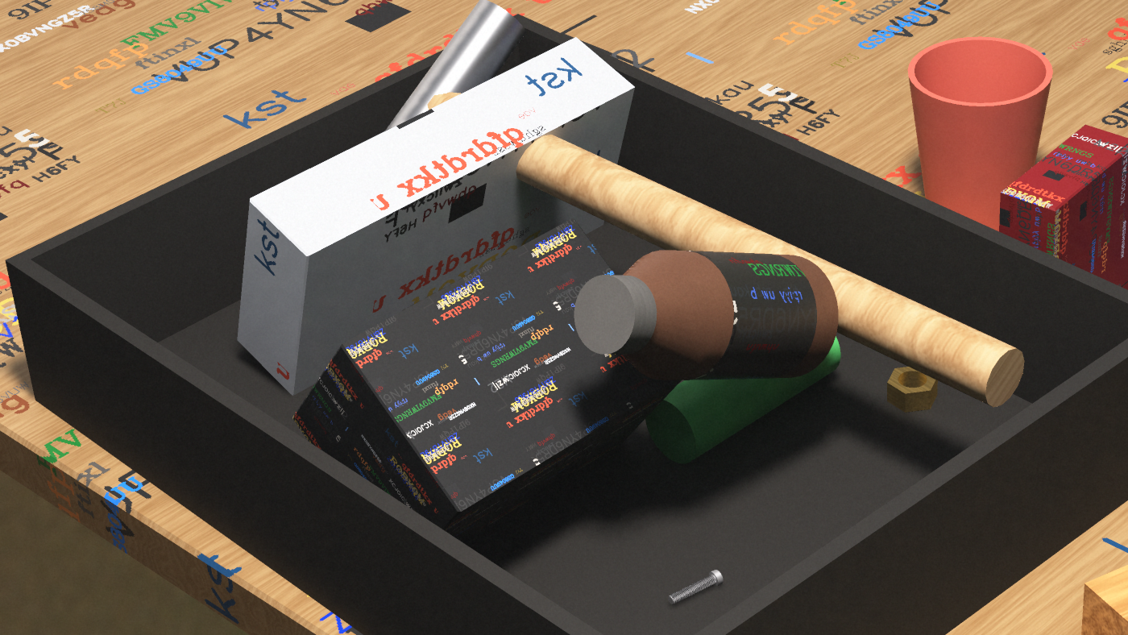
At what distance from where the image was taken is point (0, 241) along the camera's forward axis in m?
1.305

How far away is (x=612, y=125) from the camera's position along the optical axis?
4.003 ft

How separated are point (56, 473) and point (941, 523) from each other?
398 millimetres

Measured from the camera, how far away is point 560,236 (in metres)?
1.080

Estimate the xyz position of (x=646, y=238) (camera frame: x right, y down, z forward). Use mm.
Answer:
(36, -34, 1140)

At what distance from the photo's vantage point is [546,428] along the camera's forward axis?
40.83 inches

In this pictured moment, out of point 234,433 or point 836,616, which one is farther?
point 234,433

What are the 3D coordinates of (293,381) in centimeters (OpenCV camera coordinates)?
(-11.9, 2.8, 116.8)

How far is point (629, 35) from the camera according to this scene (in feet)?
4.733

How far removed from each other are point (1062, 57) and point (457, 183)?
39.6 cm

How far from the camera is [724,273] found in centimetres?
102.1

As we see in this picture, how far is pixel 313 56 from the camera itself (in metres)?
1.445

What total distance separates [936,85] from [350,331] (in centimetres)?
30.7

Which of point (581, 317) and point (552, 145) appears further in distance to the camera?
point (552, 145)

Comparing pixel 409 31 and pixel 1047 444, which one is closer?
pixel 1047 444

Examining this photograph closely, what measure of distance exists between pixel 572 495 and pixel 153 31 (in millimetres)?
502

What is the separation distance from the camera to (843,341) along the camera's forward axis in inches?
46.58
